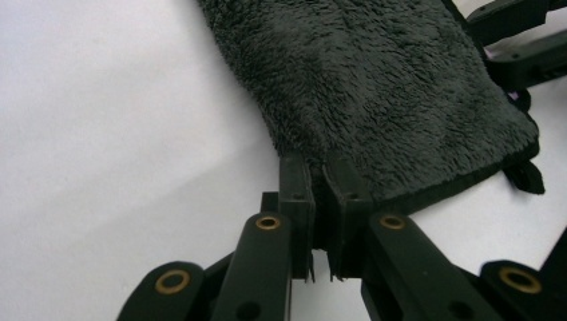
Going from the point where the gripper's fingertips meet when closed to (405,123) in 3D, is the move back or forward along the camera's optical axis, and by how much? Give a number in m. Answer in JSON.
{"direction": "forward", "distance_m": 0.020}

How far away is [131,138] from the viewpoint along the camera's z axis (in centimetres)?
12.2

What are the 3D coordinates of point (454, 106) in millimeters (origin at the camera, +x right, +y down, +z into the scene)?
(83, -27, 141)

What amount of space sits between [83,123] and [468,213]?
0.609ft

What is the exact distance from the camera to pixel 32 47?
0.424ft

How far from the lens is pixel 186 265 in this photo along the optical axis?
0.198ft

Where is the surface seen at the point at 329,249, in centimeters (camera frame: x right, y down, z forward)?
(1.4, 2.7, 8.7)

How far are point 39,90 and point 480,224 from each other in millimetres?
215

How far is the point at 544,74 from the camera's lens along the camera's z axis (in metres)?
0.141

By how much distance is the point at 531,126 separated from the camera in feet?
0.481

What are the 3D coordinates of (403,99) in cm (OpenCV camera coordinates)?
(5.7, -2.9, 13.7)

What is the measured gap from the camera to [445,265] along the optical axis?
2.25 inches

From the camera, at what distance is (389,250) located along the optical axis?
62mm

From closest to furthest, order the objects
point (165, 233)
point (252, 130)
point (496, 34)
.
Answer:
point (165, 233), point (252, 130), point (496, 34)

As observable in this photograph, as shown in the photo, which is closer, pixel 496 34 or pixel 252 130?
pixel 252 130

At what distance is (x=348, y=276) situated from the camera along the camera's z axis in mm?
80

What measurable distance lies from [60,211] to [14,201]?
16mm

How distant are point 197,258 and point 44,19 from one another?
133mm

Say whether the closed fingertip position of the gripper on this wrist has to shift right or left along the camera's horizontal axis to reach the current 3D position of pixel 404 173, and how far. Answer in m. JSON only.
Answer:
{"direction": "right", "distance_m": 0.041}

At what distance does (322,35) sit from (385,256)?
0.351 ft

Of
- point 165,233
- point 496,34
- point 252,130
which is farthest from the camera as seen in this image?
point 496,34

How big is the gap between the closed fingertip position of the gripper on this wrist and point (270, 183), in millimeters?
20

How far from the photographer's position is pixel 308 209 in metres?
0.075

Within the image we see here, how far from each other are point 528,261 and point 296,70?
0.150 metres

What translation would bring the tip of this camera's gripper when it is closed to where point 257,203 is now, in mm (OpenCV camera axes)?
(-21, 11, 9)

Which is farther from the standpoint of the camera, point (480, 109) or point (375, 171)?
point (480, 109)
